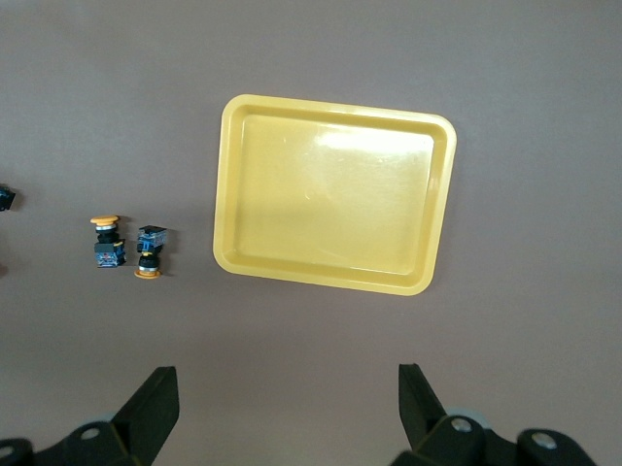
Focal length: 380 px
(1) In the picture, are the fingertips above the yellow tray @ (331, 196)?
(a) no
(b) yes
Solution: (a) no
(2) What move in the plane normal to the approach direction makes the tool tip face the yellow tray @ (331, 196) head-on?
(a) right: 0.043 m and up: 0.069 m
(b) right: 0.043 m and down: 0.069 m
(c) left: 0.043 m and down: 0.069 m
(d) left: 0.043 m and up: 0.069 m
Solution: (a) right: 0.043 m and up: 0.069 m
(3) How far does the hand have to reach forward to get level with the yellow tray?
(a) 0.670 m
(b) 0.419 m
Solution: (b) 0.419 m
